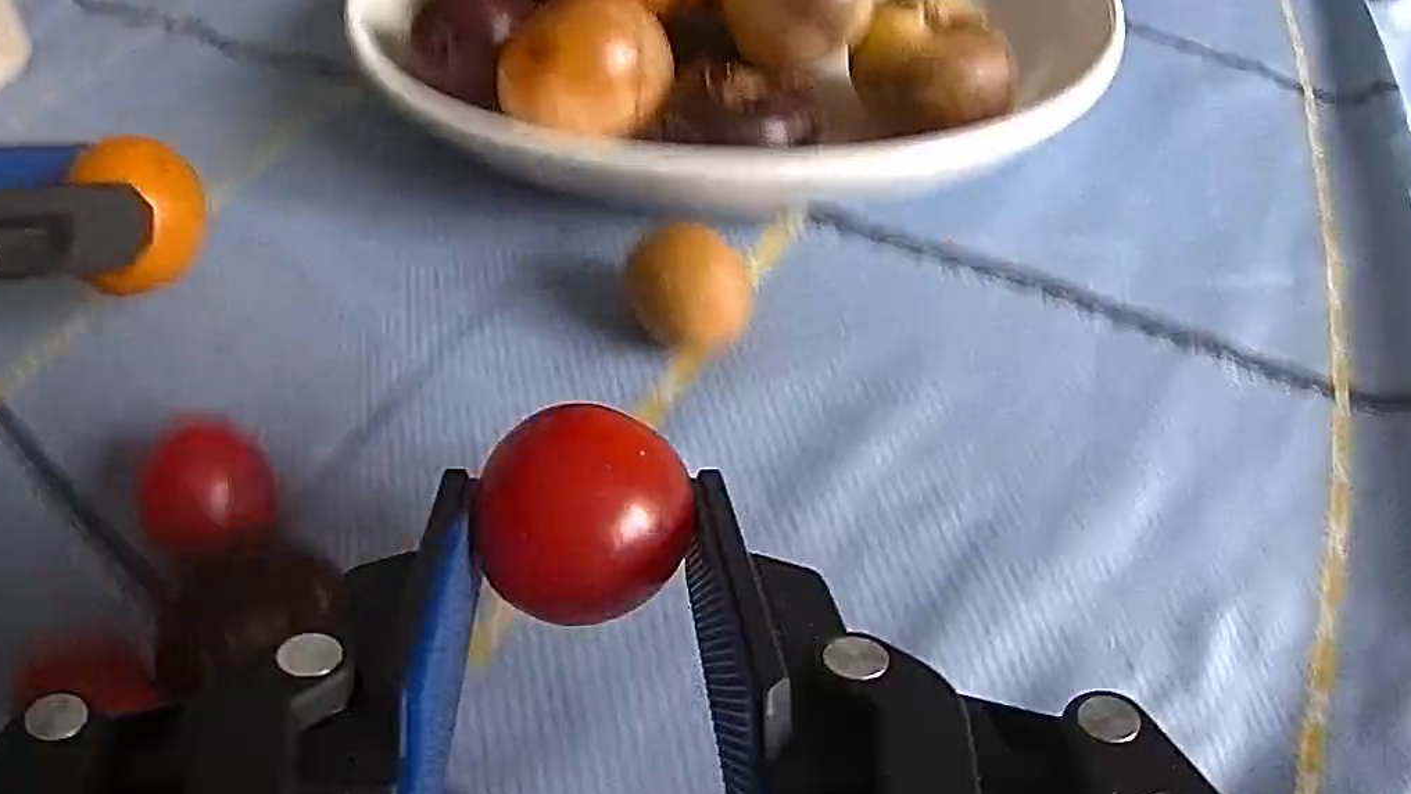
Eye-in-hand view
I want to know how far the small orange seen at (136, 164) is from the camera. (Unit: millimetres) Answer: 170 millimetres
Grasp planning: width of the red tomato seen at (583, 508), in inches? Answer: 1.2 inches
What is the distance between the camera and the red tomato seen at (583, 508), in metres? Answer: 0.107 metres
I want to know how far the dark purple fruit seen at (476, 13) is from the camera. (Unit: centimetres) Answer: 22.6 centimetres
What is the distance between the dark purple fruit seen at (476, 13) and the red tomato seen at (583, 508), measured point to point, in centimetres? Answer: 16.1 centimetres
